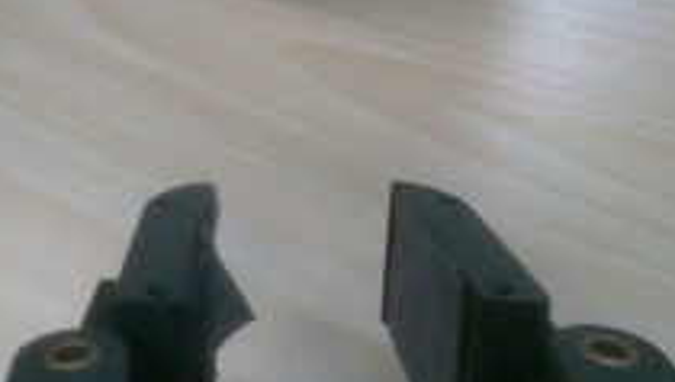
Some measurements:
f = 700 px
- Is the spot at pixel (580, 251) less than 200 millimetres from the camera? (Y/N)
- Y
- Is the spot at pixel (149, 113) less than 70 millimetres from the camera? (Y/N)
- N
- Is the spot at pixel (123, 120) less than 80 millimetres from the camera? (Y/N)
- N
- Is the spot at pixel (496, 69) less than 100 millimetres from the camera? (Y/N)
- N
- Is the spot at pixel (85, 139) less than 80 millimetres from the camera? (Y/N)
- N
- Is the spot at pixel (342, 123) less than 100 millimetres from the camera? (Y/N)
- N
